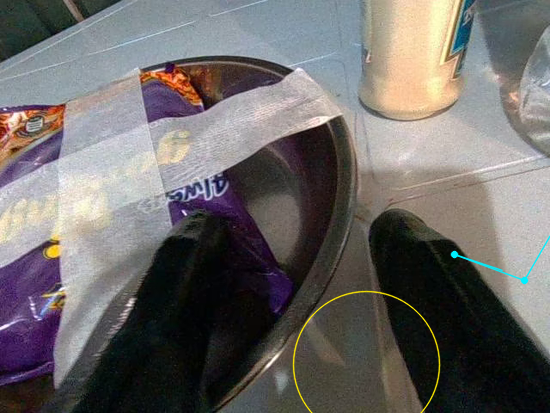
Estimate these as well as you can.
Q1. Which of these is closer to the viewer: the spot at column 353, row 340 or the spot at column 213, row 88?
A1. The spot at column 353, row 340

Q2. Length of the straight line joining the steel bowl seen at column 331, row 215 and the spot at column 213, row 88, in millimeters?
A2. 100 millimetres

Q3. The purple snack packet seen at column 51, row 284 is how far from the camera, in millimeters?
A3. 95 millimetres

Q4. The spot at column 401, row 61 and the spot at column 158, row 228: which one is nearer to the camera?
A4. The spot at column 158, row 228

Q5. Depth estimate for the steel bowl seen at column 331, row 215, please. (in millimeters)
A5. 98 millimetres

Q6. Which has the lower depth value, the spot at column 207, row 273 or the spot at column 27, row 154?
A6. The spot at column 207, row 273

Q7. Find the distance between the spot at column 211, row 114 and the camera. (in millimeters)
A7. 125 millimetres

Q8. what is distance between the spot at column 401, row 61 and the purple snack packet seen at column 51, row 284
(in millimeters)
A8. 147 millimetres

